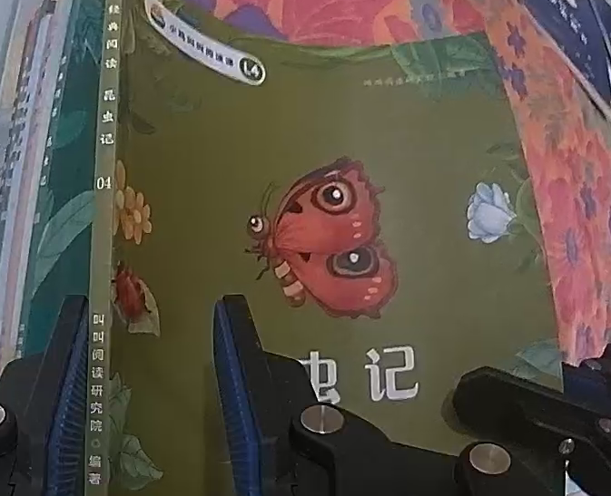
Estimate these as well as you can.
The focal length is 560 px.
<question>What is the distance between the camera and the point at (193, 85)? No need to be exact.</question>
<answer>Around 16 centimetres</answer>
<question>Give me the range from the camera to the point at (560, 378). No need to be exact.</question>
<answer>Around 17 centimetres</answer>
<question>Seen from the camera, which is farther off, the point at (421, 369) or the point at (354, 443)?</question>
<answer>The point at (421, 369)</answer>
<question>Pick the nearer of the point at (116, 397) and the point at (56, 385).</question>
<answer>The point at (56, 385)</answer>
